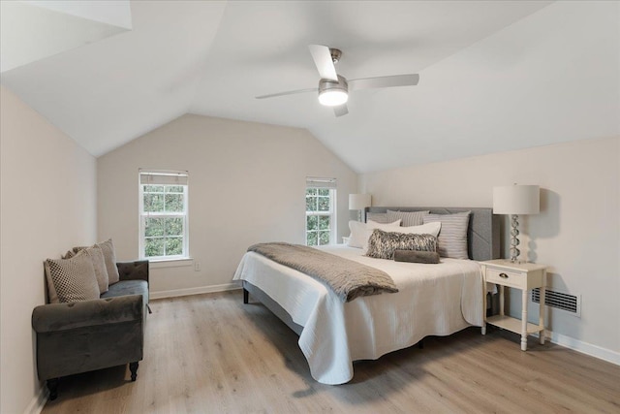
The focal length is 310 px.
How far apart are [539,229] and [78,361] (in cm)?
399

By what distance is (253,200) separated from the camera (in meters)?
4.82

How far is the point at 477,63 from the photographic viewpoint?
8.55 ft

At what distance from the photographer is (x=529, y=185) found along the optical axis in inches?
111

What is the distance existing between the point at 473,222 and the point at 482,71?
159 cm

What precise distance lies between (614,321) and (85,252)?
442cm

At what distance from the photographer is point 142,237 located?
13.9ft

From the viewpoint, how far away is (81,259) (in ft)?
7.95

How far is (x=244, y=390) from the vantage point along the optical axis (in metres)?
2.16

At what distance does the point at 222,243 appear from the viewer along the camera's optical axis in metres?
4.60

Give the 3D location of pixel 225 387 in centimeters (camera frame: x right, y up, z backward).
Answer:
(-60, -128, -220)

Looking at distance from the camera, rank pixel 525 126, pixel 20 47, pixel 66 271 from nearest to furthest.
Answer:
pixel 20 47 → pixel 66 271 → pixel 525 126

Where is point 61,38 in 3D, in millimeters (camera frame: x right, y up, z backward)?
(-1124, 762, -1394)

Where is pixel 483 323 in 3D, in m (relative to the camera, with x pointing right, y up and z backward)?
(1.69, -1.13, -2.99)

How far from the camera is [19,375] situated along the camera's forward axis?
1717mm

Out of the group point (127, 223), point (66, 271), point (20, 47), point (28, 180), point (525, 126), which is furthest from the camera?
point (127, 223)

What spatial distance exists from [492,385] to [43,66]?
3317 mm

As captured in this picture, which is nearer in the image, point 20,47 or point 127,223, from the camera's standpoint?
point 20,47

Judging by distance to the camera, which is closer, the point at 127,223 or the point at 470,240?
the point at 470,240

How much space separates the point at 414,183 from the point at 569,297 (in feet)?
7.33

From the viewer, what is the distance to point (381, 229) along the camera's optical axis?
3865mm

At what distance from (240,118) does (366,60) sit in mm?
2449
